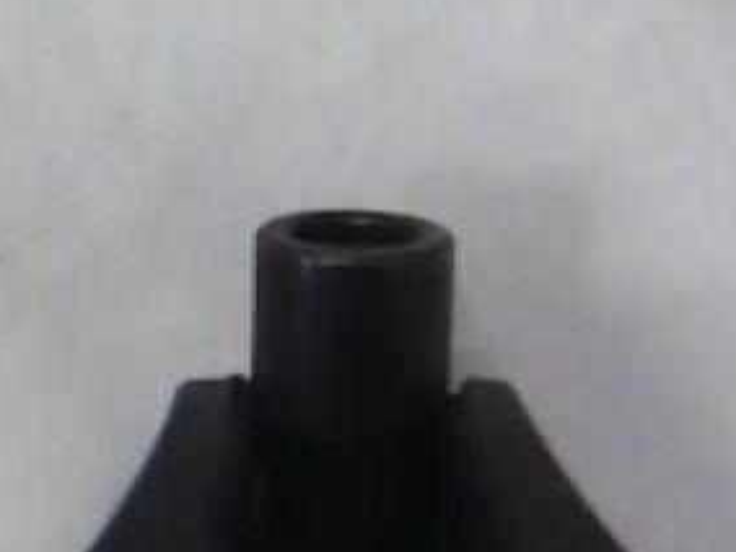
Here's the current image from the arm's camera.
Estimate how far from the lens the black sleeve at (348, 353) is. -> 10.7 cm.
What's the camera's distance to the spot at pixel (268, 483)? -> 11.2 cm.
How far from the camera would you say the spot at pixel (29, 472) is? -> 16.8 cm.
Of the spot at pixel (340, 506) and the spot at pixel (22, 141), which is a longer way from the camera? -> The spot at pixel (22, 141).
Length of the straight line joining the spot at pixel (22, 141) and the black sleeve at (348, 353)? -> 6.7 cm.
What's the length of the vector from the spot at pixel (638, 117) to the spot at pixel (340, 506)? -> 6.9 cm.
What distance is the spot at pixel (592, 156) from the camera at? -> 15.6 cm.
